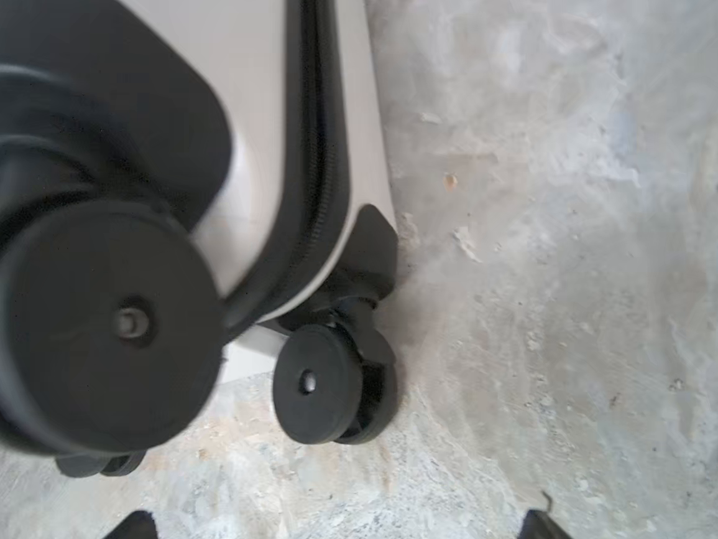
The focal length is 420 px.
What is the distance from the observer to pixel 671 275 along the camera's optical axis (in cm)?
19.4

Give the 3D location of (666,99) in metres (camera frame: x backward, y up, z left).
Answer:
(-0.222, 0.077, -0.149)

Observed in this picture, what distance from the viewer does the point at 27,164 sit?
0.324ft

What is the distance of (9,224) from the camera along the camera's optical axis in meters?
0.09

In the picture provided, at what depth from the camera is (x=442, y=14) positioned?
1.050ft

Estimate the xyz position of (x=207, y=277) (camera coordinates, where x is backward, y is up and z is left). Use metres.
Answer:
(-0.113, -0.003, 0.042)

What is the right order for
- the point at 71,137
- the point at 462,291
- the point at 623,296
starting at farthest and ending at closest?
the point at 462,291 > the point at 623,296 > the point at 71,137

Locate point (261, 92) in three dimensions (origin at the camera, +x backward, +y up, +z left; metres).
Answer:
(-0.149, 0.058, 0.035)

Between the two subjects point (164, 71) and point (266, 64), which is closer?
point (164, 71)

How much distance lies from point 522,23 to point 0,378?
12.36 inches

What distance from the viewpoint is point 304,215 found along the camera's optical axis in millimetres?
161

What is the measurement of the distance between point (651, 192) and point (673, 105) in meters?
0.04

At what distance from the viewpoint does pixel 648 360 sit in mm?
186

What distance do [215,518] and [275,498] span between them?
0.05 m

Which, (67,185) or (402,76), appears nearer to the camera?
(67,185)

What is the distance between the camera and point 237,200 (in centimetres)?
13.8

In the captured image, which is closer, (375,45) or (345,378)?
(345,378)

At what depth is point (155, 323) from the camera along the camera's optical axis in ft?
0.33

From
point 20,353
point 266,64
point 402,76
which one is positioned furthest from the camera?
point 402,76

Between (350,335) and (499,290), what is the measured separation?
0.08m

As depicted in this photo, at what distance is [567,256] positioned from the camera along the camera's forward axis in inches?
8.55

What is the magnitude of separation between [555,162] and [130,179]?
212 millimetres

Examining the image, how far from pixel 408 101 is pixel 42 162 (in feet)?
0.82
